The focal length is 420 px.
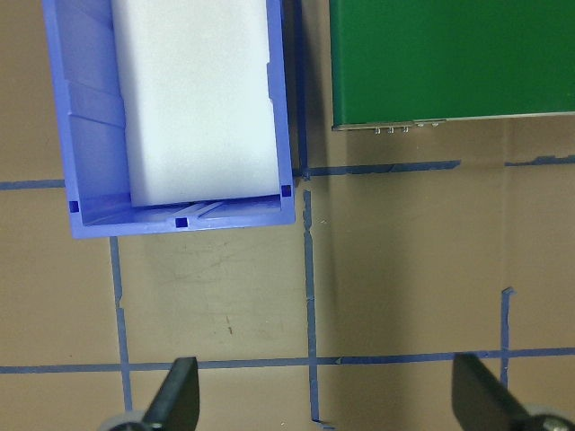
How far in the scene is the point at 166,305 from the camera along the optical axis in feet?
1.728

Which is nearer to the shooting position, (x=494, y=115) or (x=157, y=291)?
(x=494, y=115)

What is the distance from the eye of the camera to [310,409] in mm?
536

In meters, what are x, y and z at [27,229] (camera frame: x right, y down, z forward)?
(-0.331, 0.017, 0.521)

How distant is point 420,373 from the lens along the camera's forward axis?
52.5 centimetres

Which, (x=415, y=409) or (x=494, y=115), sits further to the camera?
(x=415, y=409)

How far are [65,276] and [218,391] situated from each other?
24.6 cm

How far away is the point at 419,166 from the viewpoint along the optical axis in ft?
1.616

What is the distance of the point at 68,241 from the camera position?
0.521 m

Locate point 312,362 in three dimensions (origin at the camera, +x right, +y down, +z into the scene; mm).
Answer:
(27, 186, 528)

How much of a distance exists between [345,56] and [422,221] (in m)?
0.215

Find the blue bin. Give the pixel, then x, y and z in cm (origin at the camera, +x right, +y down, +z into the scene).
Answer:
[84,135], at (-19.4, -7.6, 39.1)

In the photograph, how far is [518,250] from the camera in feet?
1.643

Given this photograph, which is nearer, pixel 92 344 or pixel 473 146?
pixel 473 146

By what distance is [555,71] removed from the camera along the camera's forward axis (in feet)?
1.330

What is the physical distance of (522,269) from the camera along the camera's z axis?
504 millimetres

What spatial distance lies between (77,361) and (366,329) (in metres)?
0.375

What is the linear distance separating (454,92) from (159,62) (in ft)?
1.028
